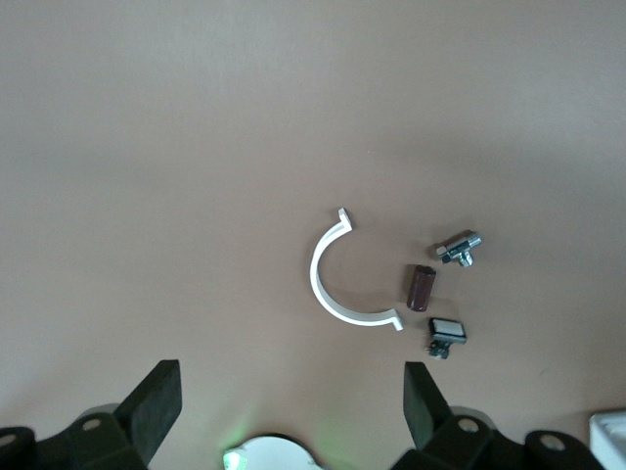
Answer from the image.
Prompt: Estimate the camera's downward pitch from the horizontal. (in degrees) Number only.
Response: 68

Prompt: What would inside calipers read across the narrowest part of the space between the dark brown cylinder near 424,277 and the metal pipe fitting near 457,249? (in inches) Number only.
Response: 0.7

